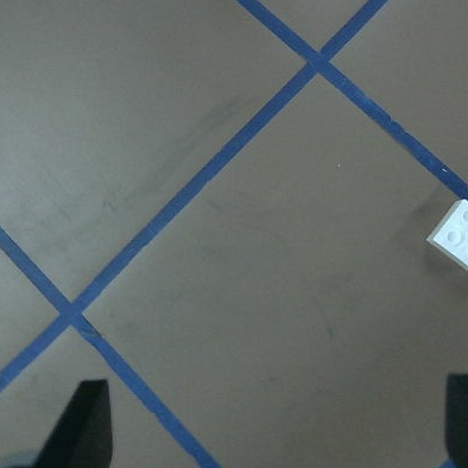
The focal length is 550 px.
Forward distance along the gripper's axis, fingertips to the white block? roughly 17.5 cm
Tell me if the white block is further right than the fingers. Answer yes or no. yes
